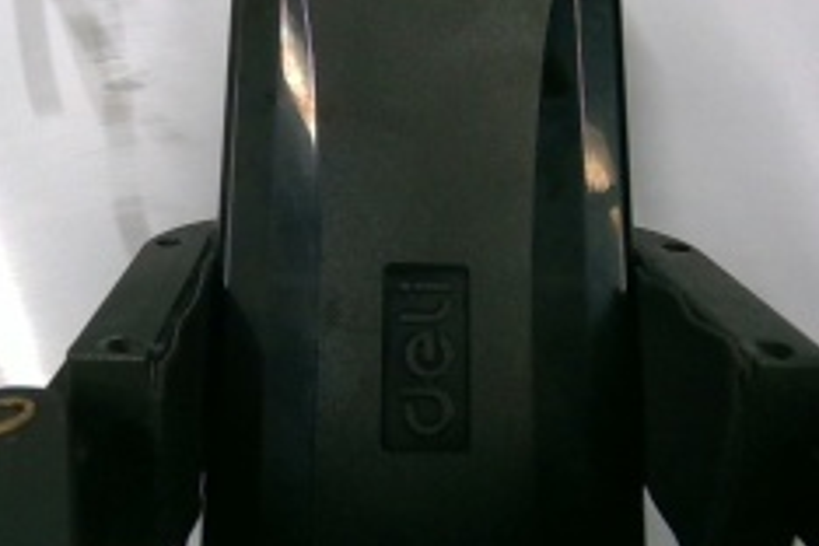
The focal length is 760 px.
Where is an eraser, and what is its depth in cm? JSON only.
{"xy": [418, 257], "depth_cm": 7.6}
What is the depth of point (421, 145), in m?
0.079
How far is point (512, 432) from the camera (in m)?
0.073
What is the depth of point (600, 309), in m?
0.077
